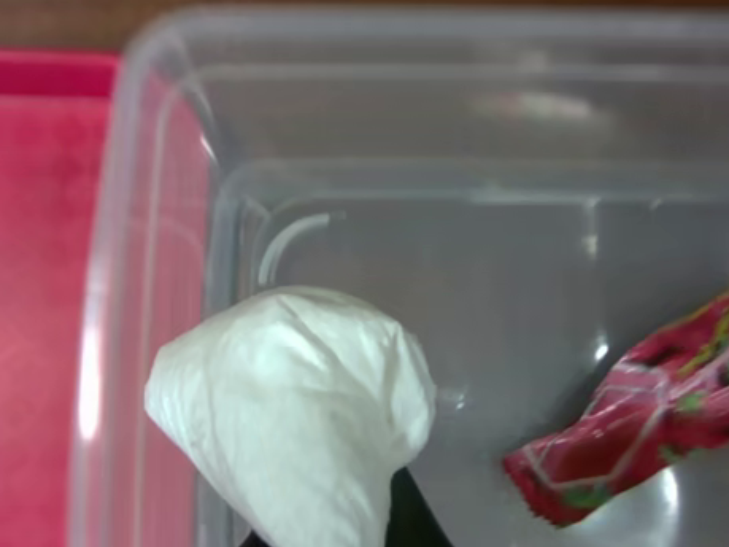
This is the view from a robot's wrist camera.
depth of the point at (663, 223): 22 centimeters
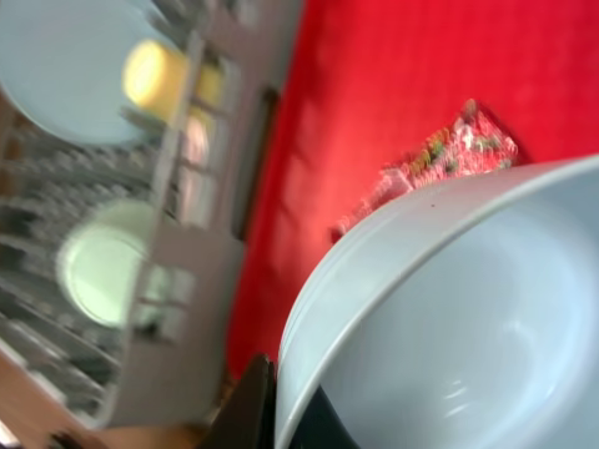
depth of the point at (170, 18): 42 centimeters
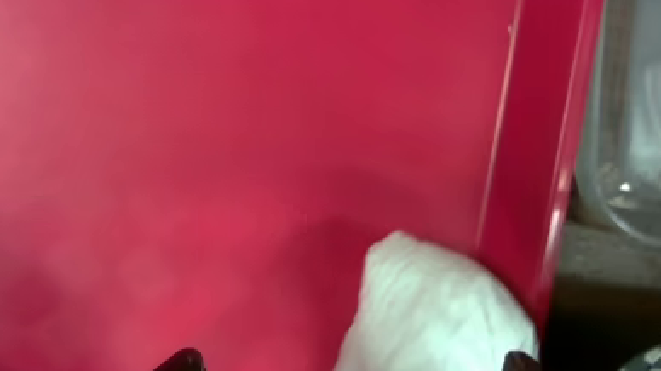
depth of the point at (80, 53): 13 centimeters
